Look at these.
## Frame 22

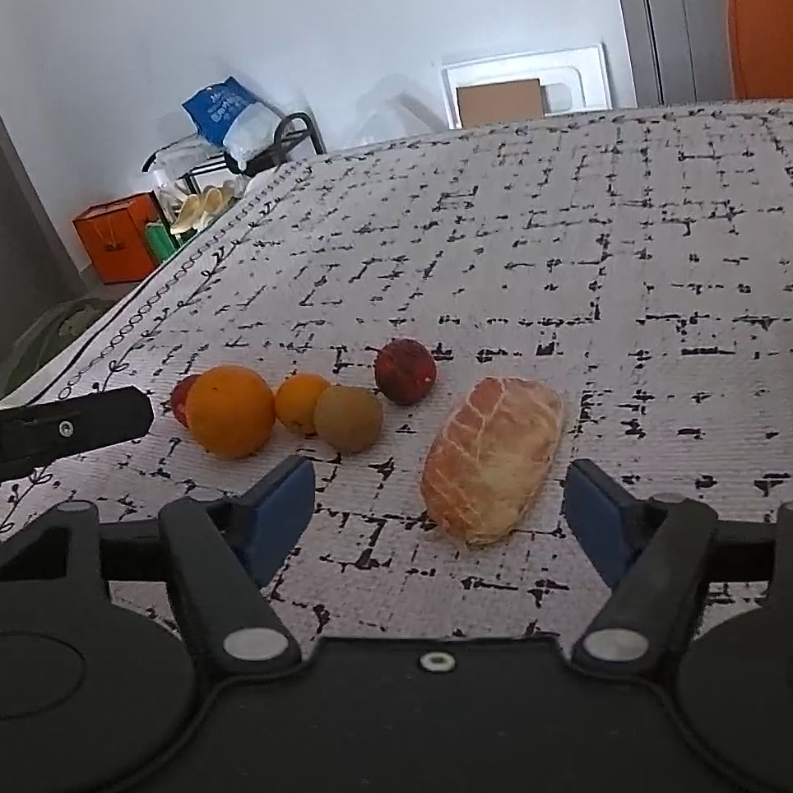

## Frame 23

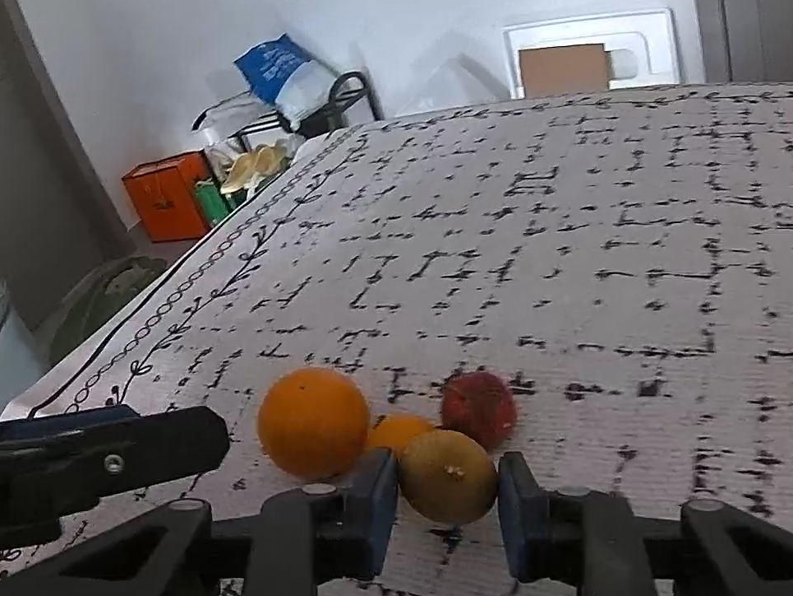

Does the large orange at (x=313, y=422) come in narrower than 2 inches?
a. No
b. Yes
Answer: b.
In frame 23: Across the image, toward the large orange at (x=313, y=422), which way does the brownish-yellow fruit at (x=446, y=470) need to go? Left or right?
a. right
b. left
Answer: b.
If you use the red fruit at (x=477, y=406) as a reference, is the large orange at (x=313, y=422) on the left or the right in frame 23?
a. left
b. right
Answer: a.
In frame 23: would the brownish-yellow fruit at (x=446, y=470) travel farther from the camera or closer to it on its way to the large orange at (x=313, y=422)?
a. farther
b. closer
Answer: a.
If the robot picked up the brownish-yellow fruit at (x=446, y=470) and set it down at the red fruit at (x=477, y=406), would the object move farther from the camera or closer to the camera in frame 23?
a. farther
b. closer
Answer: a.
